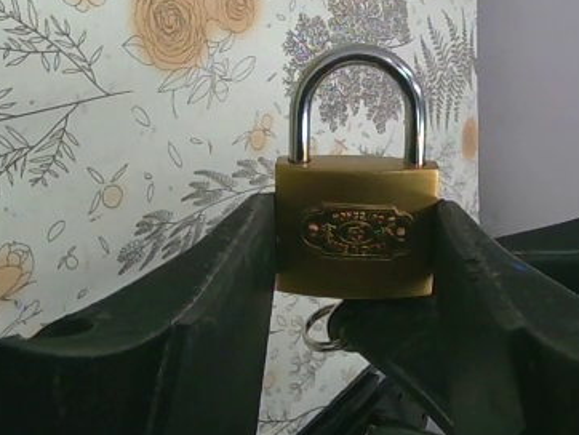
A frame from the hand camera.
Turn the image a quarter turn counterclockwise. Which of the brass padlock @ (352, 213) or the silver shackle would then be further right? The brass padlock.
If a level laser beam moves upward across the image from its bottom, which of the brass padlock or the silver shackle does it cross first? The brass padlock.
